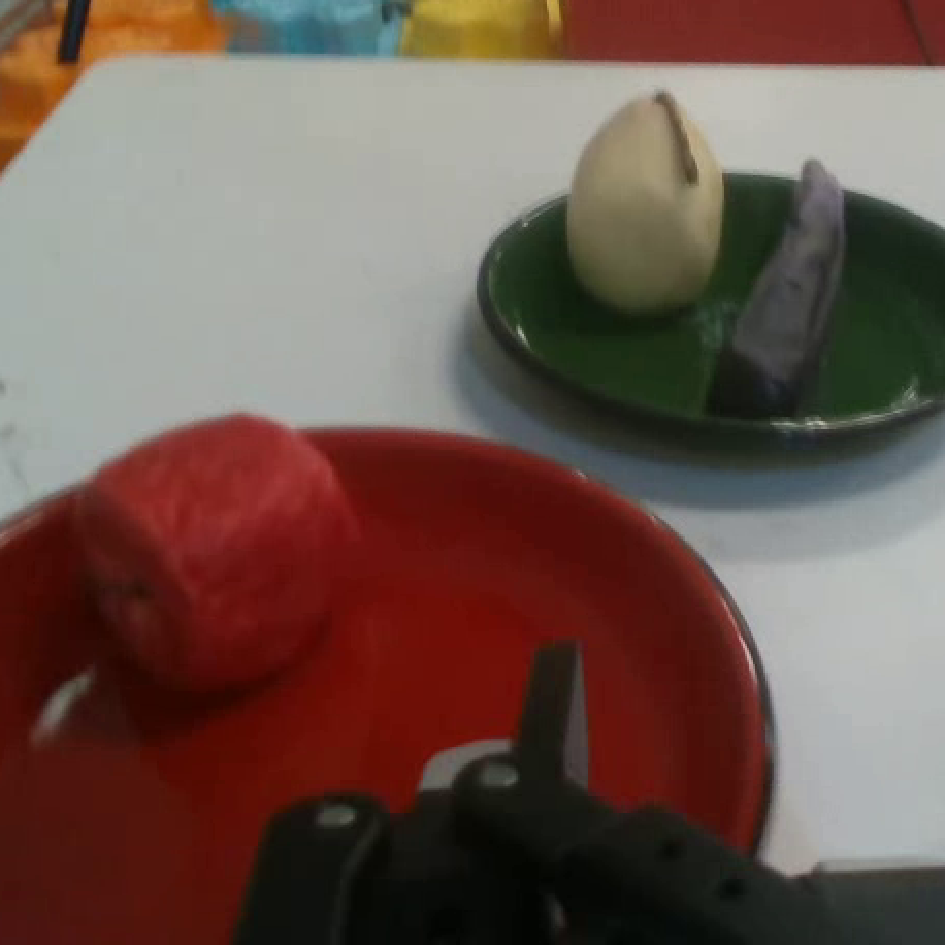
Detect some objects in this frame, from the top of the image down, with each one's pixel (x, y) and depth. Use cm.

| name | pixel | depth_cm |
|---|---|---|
| beige toy pear | [646, 199] | 51.1 |
| purple toy eggplant | [770, 362] | 46.2 |

